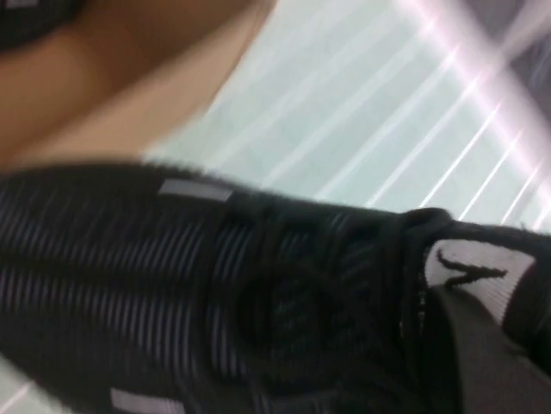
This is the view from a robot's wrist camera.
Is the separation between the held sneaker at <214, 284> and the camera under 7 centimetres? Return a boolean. false
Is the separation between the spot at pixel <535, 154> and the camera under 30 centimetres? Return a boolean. false
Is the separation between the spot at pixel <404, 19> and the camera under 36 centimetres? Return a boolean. false
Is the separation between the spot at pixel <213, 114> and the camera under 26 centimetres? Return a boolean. false
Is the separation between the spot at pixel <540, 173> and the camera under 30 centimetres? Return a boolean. false
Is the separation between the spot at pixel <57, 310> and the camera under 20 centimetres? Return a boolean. true
